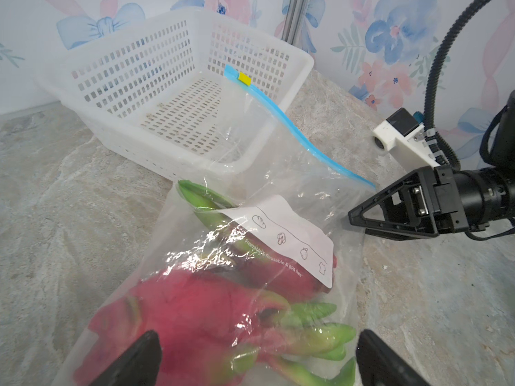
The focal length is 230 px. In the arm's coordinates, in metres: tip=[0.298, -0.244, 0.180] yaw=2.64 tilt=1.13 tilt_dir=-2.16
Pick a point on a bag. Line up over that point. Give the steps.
Bag: pixel (248, 244)
Going straight down, the gripper lands at: (229, 373)
Gap right in the picture ≈ 0.000 m
Gap up in the picture ≈ 0.071 m
Picture right, in the arm's axes = (cos(yaw), sin(yaw)) = (cos(2.64), sin(2.64)) = (-0.877, 0.481)
Picture up, in the arm's axes = (-sin(yaw), cos(yaw)) = (-0.481, -0.877)
Move = gap right × picture right + gap up × picture up = 0.000 × (-0.877, 0.481) + 0.071 × (-0.481, -0.877) = (-0.034, -0.062) m
Target = tip + move = (0.298, -0.244) + (-0.034, -0.062) = (0.264, -0.306) m
Distance to move = √((-0.034)² + (-0.062)²) = 0.071 m
Lined up to begin with (within 0.02 m)? 0.071 ≥ 0.02, so no
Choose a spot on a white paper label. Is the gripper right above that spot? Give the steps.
White paper label: pixel (270, 220)
Going straight down, the gripper lands at: (229, 373)
Gap right in the picture ≈ 0.018 m
Gap up in the picture ≈ 0.093 m
Picture right, in the arm's axes = (cos(yaw), sin(yaw)) = (cos(2.64), sin(2.64)) = (-0.877, 0.481)
Picture up, in the arm's axes = (-sin(yaw), cos(yaw)) = (-0.481, -0.877)
Move = gap right × picture right + gap up × picture up = 0.018 × (-0.877, 0.481) + 0.093 × (-0.481, -0.877) = (-0.061, -0.073) m
Target = tip + move = (0.298, -0.244) + (-0.061, -0.073) = (0.237, -0.317) m
Distance to move = √((-0.061)² + (-0.073)²) = 0.095 m
Lined up (within 0.02 m)? 0.095 ≥ 0.02, so no
